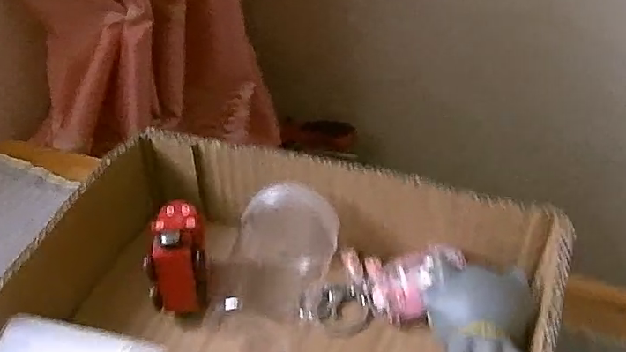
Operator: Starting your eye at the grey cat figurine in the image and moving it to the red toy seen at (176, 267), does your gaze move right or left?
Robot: Left.
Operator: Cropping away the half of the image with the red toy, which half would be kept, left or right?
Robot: Right.
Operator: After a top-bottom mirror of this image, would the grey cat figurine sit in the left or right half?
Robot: Right.
